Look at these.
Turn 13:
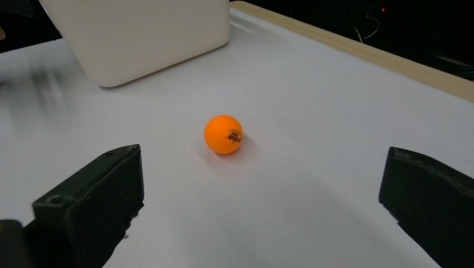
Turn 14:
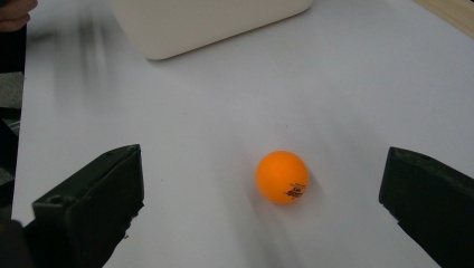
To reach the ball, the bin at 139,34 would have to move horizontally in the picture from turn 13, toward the right.
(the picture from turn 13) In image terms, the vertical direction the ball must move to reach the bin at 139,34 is up.
